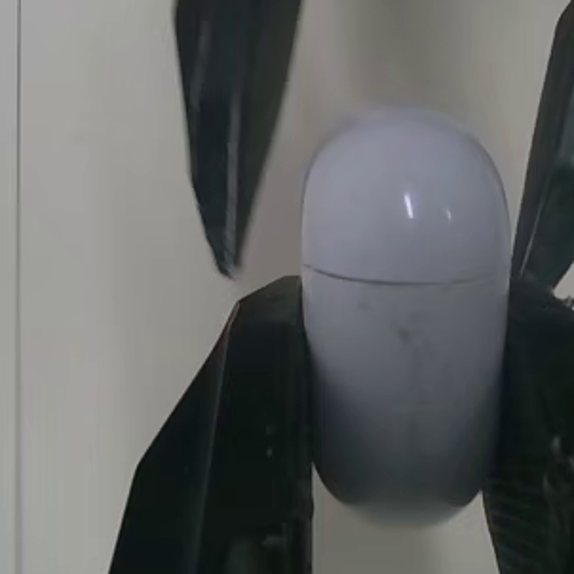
longest side of the white pill-shaped earbud case ... 4.1 centimetres.
the white pill-shaped earbud case width, estimated ... 2.0 centimetres.
the white pill-shaped earbud case z distance from camera ... 6.9 centimetres.
